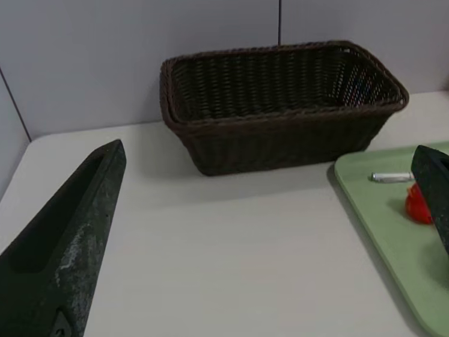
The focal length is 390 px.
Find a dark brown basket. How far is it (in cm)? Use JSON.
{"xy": [240, 105], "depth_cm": 59.9}
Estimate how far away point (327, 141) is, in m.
0.47
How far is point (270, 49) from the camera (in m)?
0.56
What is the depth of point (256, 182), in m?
0.49
